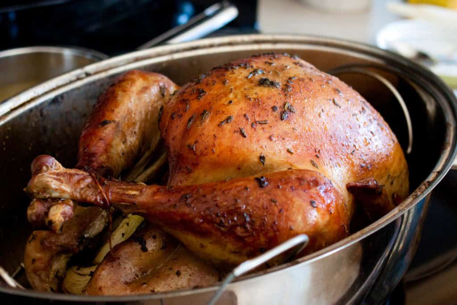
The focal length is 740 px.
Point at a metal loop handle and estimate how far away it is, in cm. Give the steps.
Pixel: (387, 84)
Edge pixels: (352, 65), (412, 149)
Size in the image = sqrt((412 - 352)**2 + (149 - 65)**2) = 103 px
True size ~ 10.3 cm
Distance = focal length * true size / size in the image = 740 * 10.3 / 103 = 74.0 cm
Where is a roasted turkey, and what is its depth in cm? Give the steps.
Pixel: (216, 172)
Edge pixels: (30, 215), (389, 131)
Size in the image = sqrt((389 - 30)**2 + (215 - 131)**2) = 369 px
True size ~ 28.9 cm
Distance = focal length * true size / size in the image = 740 * 28.9 / 369 = 58.0 cm
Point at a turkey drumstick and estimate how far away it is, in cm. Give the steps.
Pixel: (219, 208)
Edge pixels: (27, 188), (346, 222)
Size in the image = sqrt((346 - 27)**2 + (222 - 188)**2) = 321 px
True size ~ 23.8 cm
Distance = focal length * true size / size in the image = 740 * 23.8 / 321 = 54.9 cm
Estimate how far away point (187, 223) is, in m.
0.548
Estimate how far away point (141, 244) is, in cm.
57.3
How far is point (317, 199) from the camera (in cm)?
54.0
